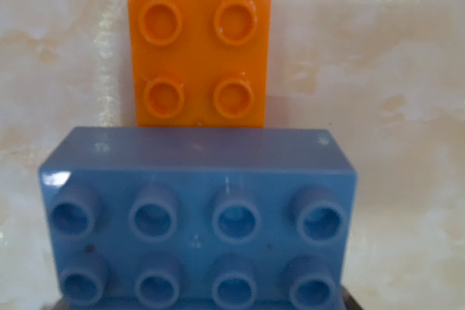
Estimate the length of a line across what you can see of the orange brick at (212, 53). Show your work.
Real span ≈ 3.3 cm
Edge pixels: (132, 53), (267, 53)
Span in the image = 267 - 132 = 135 px
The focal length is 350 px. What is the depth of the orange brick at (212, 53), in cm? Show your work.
Depth = focal length · real span / span in the image = 350 · 3.3 / 135 = 8.6 cm
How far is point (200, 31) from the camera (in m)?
0.08
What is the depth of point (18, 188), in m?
0.12
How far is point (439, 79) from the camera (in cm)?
10.2
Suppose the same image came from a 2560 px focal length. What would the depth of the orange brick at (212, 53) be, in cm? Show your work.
Depth = focal length · real span / span in the image = 2560 · 3.3 / 135 = 62.6 cm
